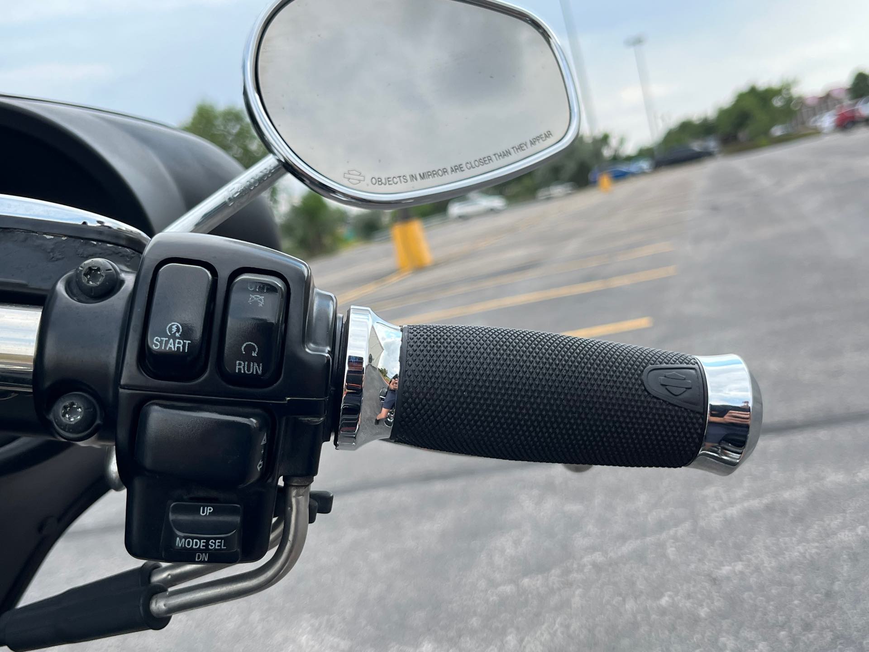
I'm curious how wide the mirror stem is. I need it in mm.
10 millimetres wide.
Ignore everything else; how wide is the black rubber hand grip? I need it in mm.
About 37 millimetres.
The black rubber hand grip — real length? I need it in mm.
That's around 90 millimetres.
Can you tell me whether the mirror stem or the black rubber hand grip is closer to the camera?
The black rubber hand grip is closest.
